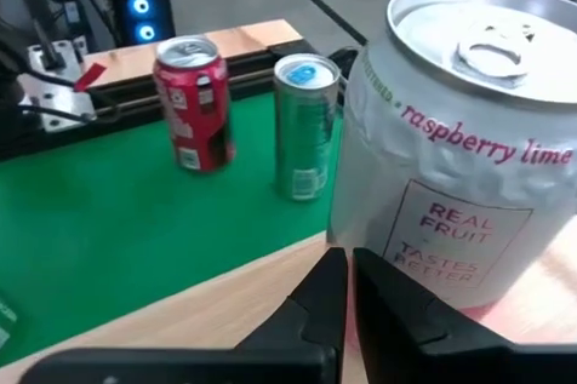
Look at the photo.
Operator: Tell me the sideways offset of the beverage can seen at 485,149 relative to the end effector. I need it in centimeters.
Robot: 2.8 to the right
